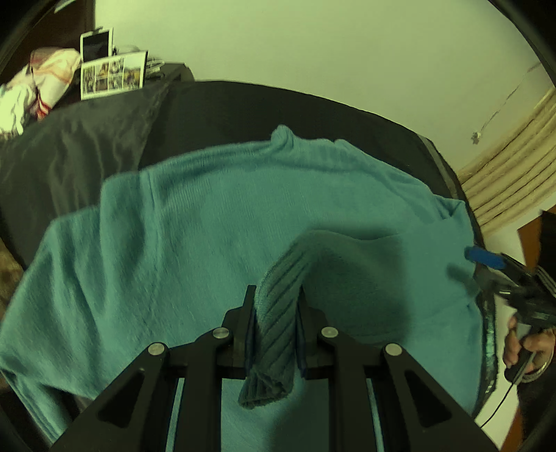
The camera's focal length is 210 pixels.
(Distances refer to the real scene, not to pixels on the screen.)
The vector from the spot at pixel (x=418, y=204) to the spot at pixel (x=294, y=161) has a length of 18.3 cm.
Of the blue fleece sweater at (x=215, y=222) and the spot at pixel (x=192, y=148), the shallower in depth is the blue fleece sweater at (x=215, y=222).
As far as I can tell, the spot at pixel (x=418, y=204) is 24.3 cm from the camera.
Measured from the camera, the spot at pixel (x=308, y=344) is 7.7 cm away.
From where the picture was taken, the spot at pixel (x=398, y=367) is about 5.7 cm away.
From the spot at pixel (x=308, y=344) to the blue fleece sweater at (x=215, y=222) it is 11.5 cm.
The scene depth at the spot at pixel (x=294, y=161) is 20.8 cm.
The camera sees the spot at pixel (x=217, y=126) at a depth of 21.6 cm.
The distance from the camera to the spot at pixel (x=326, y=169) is 21.9 cm.
